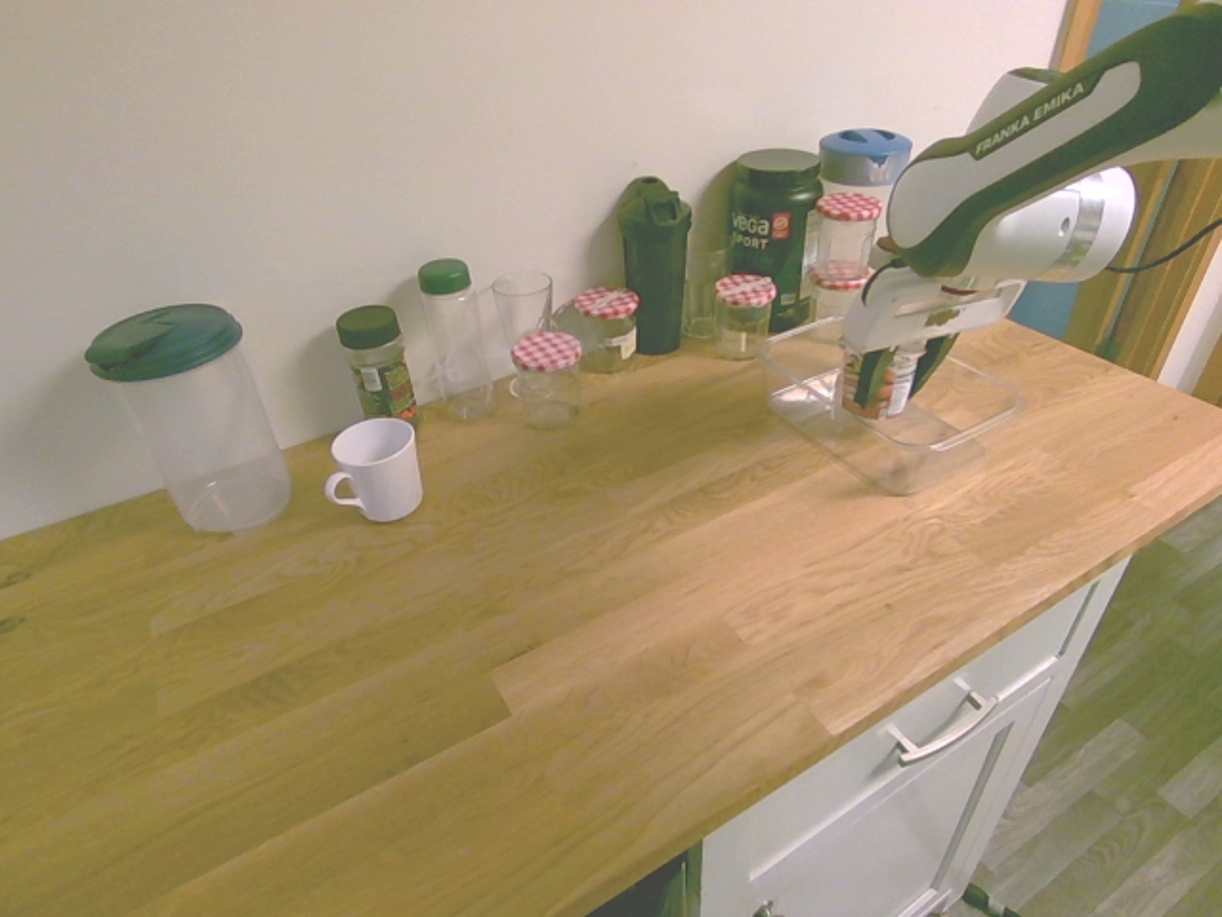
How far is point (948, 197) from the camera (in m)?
0.532
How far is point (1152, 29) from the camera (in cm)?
40.0
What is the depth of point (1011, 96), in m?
0.590
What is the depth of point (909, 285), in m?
0.690
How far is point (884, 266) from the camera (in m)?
0.680
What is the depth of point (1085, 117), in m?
0.434
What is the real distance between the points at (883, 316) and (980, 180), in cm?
20.6
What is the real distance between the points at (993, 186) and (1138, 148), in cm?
8.6
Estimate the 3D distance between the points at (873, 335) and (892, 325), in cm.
2.1
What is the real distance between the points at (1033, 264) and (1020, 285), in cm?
20.8
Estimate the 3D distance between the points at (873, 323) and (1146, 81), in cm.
31.9
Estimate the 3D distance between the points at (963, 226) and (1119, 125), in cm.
11.9
